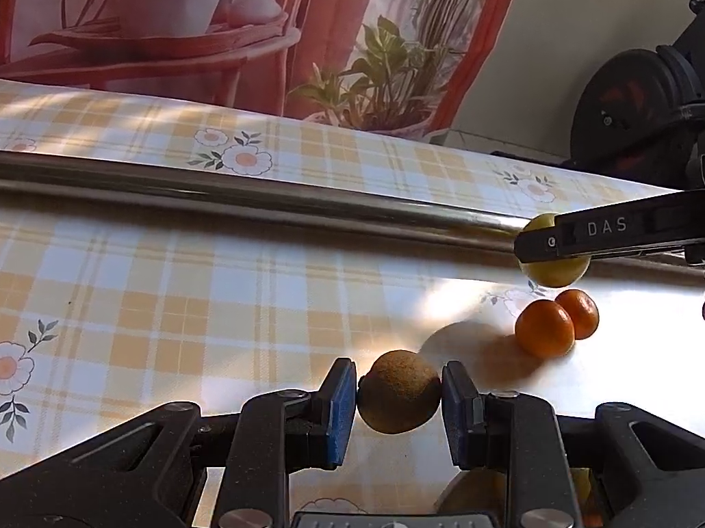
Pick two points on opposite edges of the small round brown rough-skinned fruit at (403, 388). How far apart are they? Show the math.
Actual size ≈ 2.5 cm
Opposite edges: (367, 425), (428, 364)
Apparent size = √((428 - 367)² + (425 - 364)²) = 86 px
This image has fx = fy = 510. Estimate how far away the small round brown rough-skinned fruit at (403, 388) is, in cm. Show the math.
Distance from the camera = focal length · actual size / apparent size = 510 · 2.5 / 86 = 14.8 cm
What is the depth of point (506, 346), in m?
0.316
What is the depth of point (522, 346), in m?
0.309
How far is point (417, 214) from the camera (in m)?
0.343
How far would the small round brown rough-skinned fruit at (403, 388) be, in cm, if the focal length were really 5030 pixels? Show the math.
Distance from the camera = focal length · actual size / apparent size = 5030 · 2.5 / 86 = 146.2 cm
